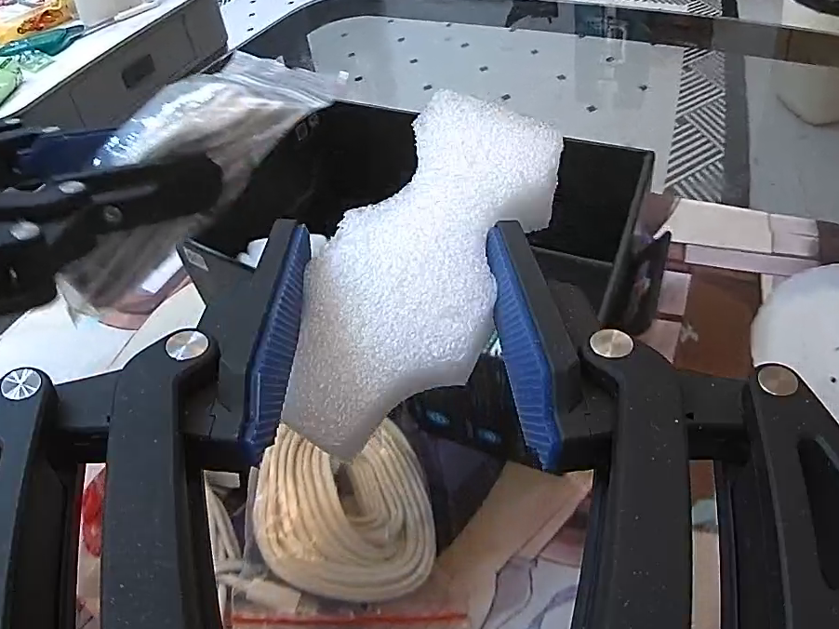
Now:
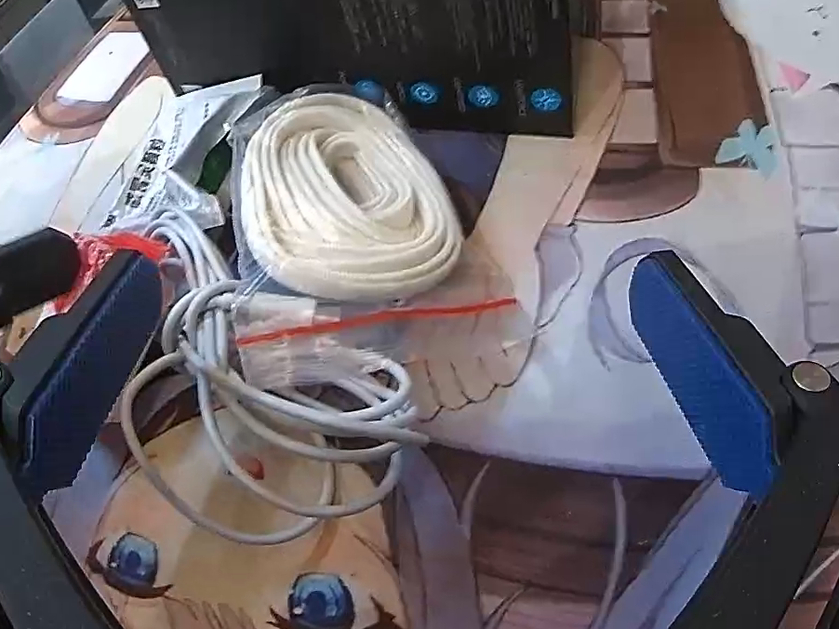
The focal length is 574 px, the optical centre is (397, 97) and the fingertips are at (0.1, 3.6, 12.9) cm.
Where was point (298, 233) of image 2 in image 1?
[297, 536]
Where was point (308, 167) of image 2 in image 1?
[317, 478]
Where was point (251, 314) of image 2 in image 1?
[247, 599]
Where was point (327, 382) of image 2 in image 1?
out of view
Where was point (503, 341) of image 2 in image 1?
out of view
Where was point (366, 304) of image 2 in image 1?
[341, 603]
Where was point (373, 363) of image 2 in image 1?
out of view
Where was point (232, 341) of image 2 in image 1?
[229, 614]
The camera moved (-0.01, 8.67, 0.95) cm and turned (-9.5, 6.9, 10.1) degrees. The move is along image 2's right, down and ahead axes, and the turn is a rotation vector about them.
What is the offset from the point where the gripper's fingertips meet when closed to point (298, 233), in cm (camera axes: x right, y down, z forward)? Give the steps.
Same point in image 1: (297, 536)
Lens distortion: too large to triangulate
Depth ≈ 14.9 cm
Right of the camera = (x - centre x) * depth / focal length = (298 - 397) * 14.9 / 574 = -2.6 cm
Down from the camera = (y - centre y) * depth / focal length = (233 - 97) * 14.9 / 574 = 3.5 cm
From the fingertips = (right, down, depth) - fingertips = (-2.6, 3.5, 14.9) - (0.1, 3.6, 12.9) = (-2.7, -0.1, 2.0) cm
Would the fingertips close on that exact spot? no
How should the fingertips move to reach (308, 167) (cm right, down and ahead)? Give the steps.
Same point in image 1: (317, 478)
Lens distortion: too large to triangulate
Depth ≈ 17.2 cm
Right of the camera = (x - centre x) * depth / focal length = (308 - 397) * 17.2 / 574 = -2.7 cm
Down from the camera = (y - centre y) * depth / focal length = (167 - 97) * 17.2 / 574 = 2.1 cm
From the fingertips = (right, down, depth) - fingertips = (-2.7, 2.1, 17.2) - (0.1, 3.6, 12.9) = (-2.8, -1.5, 4.3) cm
Would the fingertips close on that exact spot? no
